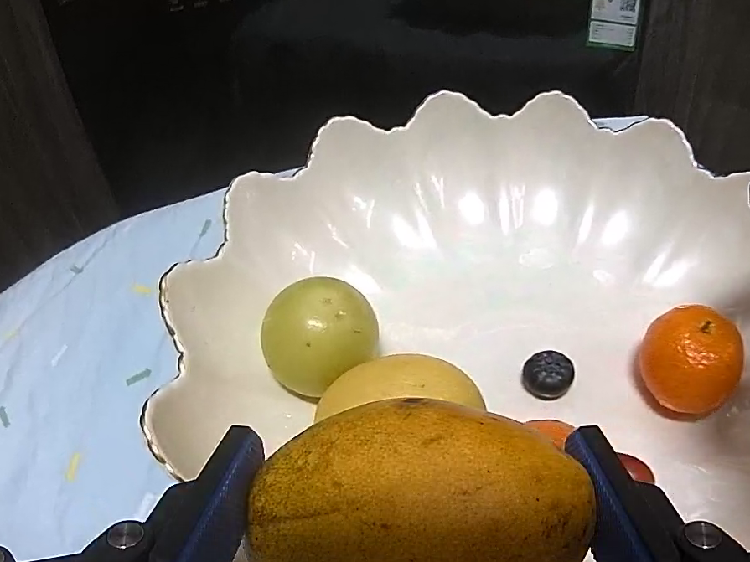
- In this photo, which way should my eyes move to go from the yellow lemon to the blueberry, left or right?
A: left B: right
- B
- If the photo were rotated 180 degrees, which side of the yellow-orange mango would the orange mandarin @ (x=690, y=358) be on, left or right?
A: right B: left
- B
- To pan the camera from the yellow-orange mango toward the orange mandarin @ (x=690, y=358), which way should it turn, left or right?
A: left B: right
- B
- If held right in front of the wrist camera, which would block more of the view, the blueberry or the orange mandarin @ (x=690, y=358)?
A: the blueberry B: the orange mandarin
- B
- Which statement about distance from the camera is false: the yellow lemon is nearer or the yellow-orange mango is nearer?
A: the yellow-orange mango is nearer B: the yellow lemon is nearer
- B
- If a depth image from this camera shows near things brighter, would the yellow lemon appear brighter than the yellow-orange mango?
A: no B: yes
- A
